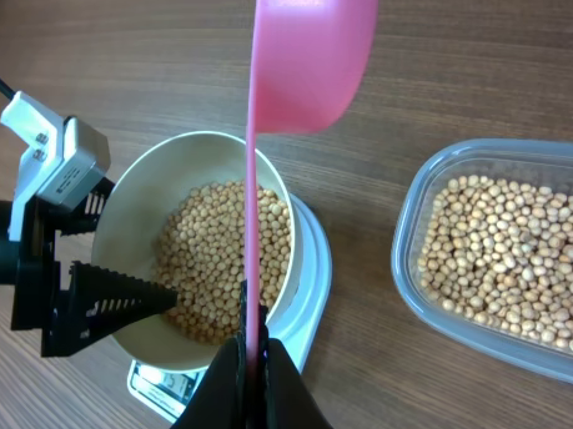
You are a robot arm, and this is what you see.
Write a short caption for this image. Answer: Robot grippers with bowl and pink utensil
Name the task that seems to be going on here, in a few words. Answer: Scooping or transferring dried beans
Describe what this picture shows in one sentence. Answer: A black gripper holds a pink utensil over a wooden table, where another robot gripper holds a pale bowl of round, beige bean-like pieces beside a clear container of more of them.
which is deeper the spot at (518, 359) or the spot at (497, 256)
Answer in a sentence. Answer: In this photo, of the spot at (518, 359) and the spot at (497, 256), the more distant one is the spot at (497, 256).
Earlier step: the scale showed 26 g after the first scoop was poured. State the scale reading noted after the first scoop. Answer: The scale showed 26 g after the first scoop.
